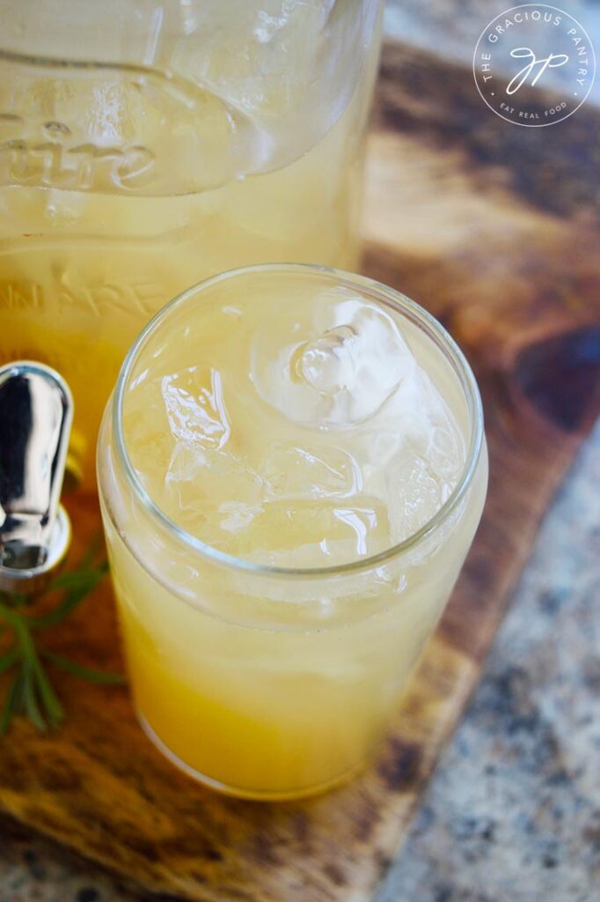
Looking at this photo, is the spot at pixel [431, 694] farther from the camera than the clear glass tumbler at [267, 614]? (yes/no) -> yes
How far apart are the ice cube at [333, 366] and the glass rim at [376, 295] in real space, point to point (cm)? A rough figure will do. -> 2 cm
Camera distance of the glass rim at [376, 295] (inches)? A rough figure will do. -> 14 in
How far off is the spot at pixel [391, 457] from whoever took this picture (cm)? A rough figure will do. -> 33 cm
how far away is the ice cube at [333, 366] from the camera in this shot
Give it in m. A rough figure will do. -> 0.34 m
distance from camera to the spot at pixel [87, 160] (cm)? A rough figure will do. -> 34 cm
